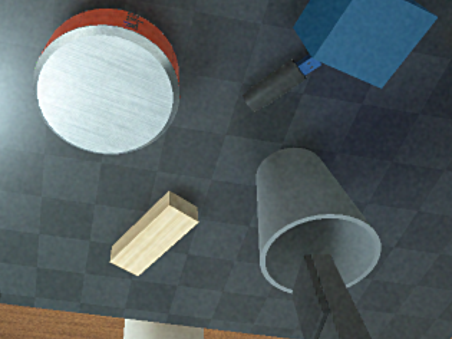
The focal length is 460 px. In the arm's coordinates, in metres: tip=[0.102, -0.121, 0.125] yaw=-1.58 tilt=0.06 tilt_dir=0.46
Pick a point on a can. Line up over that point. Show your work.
Can: at (106, 82)
Spot straight below the gripper: (157, 18)
Gap right in the picture ≈ -0.028 m
Gap up in the picture ≈ -0.025 m
Picture right, in the arm's axes = (cos(yaw), sin(yaw)) = (cos(-1.58), sin(-1.58)) = (-0.009, -1.000)
Picture up, in the arm's axes = (-sin(yaw), cos(yaw)) = (1.000, -0.009)
Move = gap right · picture right + gap up · picture up = -0.028 · (-0.009, -1.000) + (-0.025) · (1.000, -0.009) = (-0.025, 0.028) m
New position = tip + move = (0.102, -0.121) + (-0.025, 0.028) = (0.077, -0.093) m
Length of the move = √((-0.025)² + 0.028²) = 0.038 m
Lined up before the move (within 0.02 m)? 0.038 ≥ 0.02, so no
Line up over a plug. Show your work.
Plug: at (279, 82)
Spot straight below the gripper: (157, 18)
Gap right in the picture ≈ 0.074 m
Gap up in the picture ≈ -0.034 m
Picture right, in the arm's axes = (cos(yaw), sin(yaw)) = (cos(-1.58), sin(-1.58)) = (-0.009, -1.000)
Picture up, in the arm's axes = (-sin(yaw), cos(yaw)) = (1.000, -0.009)
Move = gap right · picture right + gap up · picture up = 0.074 · (-0.009, -1.000) + (-0.034) · (1.000, -0.009) = (-0.035, -0.074) m
New position = tip + move = (0.102, -0.121) + (-0.035, -0.074) = (0.067, -0.195) m
Length of the move = √((-0.035)² + (-0.074)²) = 0.082 m
Lined up before the move (within 0.02 m)? 0.082 ≥ 0.02, so no
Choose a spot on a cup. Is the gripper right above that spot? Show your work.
Cup: at (303, 198)
Spot straight below the gripper: (157, 18)
Gap right in the picture ≈ 0.087 m
Gap up in the picture ≈ -0.086 m
Picture right, in the arm's axes = (cos(yaw), sin(yaw)) = (cos(-1.58), sin(-1.58)) = (-0.009, -1.000)
Picture up, in the arm's axes = (-sin(yaw), cos(yaw)) = (1.000, -0.009)
Move = gap right · picture right + gap up · picture up = 0.087 · (-0.009, -1.000) + (-0.086) · (1.000, -0.009) = (-0.087, -0.086) m
New position = tip + move = (0.102, -0.121) + (-0.087, -0.086) = (0.015, -0.207) m
Length of the move = √((-0.087)² + (-0.086)²) = 0.122 m
Lined up (within 0.02 m)? 0.122 ≥ 0.02, so no
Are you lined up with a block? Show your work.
Block: at (360, 25)
Spot straight below the gripper: (157, 18)
Gap right in the picture ≈ 0.101 m
Gap up in the picture ≈ 0.015 m
Picture right, in the arm's axes = (cos(yaw), sin(yaw)) = (cos(-1.58), sin(-1.58)) = (-0.009, -1.000)
Picture up, in the arm's axes = (-sin(yaw), cos(yaw)) = (1.000, -0.009)
Move = gap right · picture right + gap up · picture up = 0.101 · (-0.009, -1.000) + 0.015 · (1.000, -0.009) = (0.014, -0.101) m
New position = tip + move = (0.102, -0.121) + (0.014, -0.101) = (0.116, -0.222) m
Length of the move = √(0.014² + (-0.101)²) = 0.102 m
Lined up (within 0.02 m)? 0.102 ≥ 0.02, so no
